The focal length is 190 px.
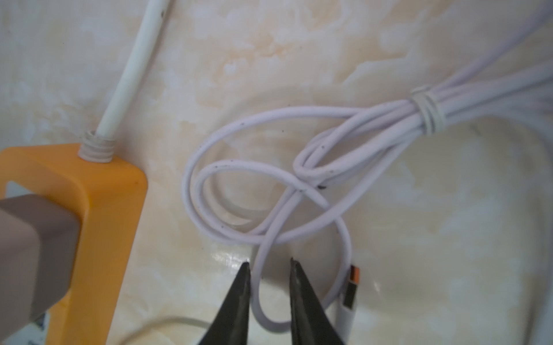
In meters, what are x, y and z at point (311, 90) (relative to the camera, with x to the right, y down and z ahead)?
(0.018, -0.031, 0.086)

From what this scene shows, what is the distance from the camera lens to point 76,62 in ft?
0.345

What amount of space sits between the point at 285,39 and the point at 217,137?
51 mm

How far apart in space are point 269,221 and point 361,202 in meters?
0.044

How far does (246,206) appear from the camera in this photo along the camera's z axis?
0.324 feet

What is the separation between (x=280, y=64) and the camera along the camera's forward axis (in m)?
0.087

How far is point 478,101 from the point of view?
6.2cm

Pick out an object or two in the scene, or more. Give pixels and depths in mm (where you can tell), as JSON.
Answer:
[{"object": "cream marbled bench", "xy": [448, 223], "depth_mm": 83}, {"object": "cable", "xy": [395, 118]}]

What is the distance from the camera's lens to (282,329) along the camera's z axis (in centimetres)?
9.6

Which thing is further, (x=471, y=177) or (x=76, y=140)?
(x=76, y=140)

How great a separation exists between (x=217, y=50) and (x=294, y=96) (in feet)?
0.137

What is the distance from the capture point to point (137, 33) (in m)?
0.097

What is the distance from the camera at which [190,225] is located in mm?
106

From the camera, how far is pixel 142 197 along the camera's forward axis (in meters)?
0.106

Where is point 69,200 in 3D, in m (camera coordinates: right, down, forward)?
(-0.082, 0.013, 0.079)

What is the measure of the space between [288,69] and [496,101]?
0.073 m

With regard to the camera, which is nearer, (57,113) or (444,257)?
(444,257)
